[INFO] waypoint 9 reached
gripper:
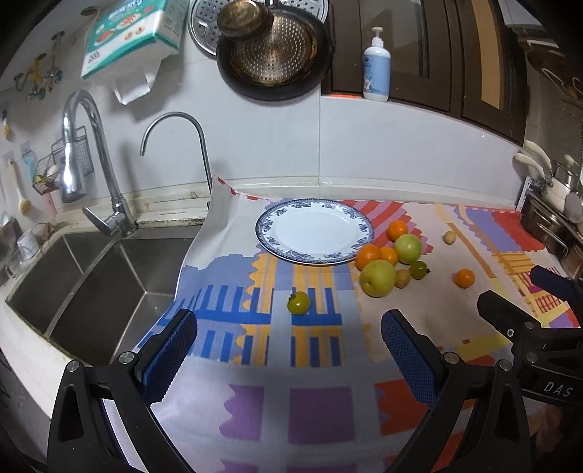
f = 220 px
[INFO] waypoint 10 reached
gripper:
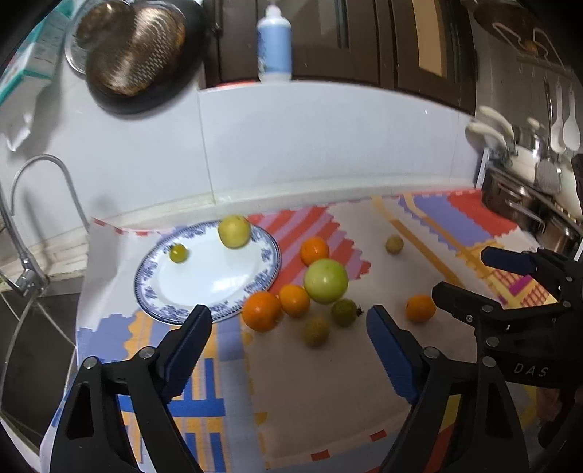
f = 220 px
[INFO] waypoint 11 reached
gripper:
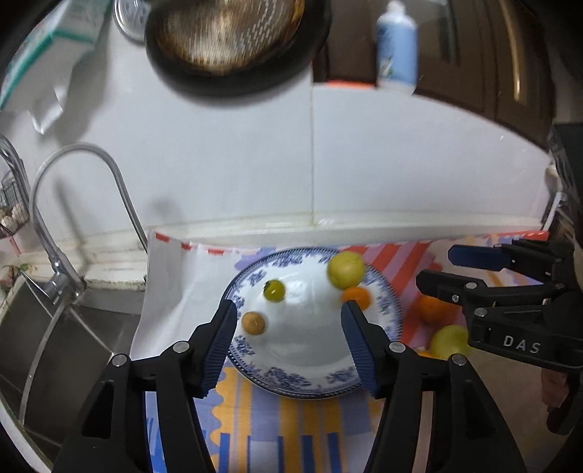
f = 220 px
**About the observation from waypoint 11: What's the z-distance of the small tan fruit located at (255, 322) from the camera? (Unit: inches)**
9.0

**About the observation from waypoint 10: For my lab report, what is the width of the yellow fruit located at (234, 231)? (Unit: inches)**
1.9

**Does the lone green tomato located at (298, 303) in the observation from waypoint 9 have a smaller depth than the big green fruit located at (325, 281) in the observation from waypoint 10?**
No.

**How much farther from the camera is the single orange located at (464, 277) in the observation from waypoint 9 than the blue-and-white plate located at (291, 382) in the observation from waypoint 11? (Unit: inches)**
3.4

